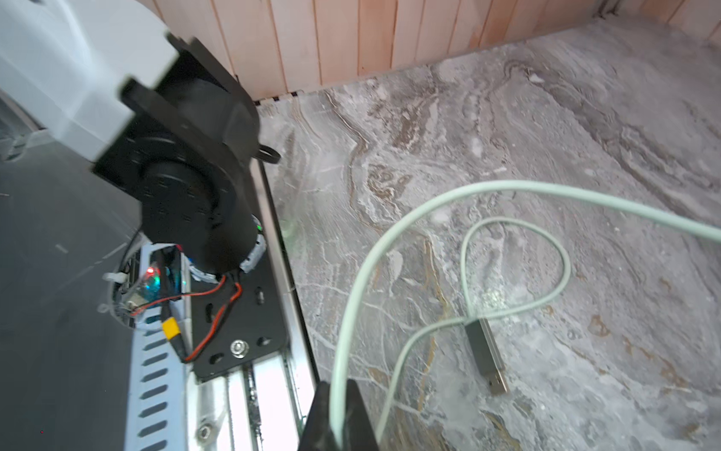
In terms of distance to the camera, between the point at (x=291, y=405) and the point at (x=208, y=83) the larger belongs to the point at (x=291, y=405).
The point at (x=95, y=313) is at a depth of 22 centimeters.
Seen from the camera, the point at (x=547, y=247) lies at a depth of 27 centimeters.
As the crow flies, the point at (x=208, y=83) to the point at (x=547, y=247) is 29 centimeters.
The distance from the point at (x=481, y=243) to the point at (x=291, y=405) is 20 centimeters.
The point at (x=606, y=279) has a depth from the camera of 25 centimeters.
From where the picture was taken, the point at (x=481, y=243) is about 27 centimeters away.
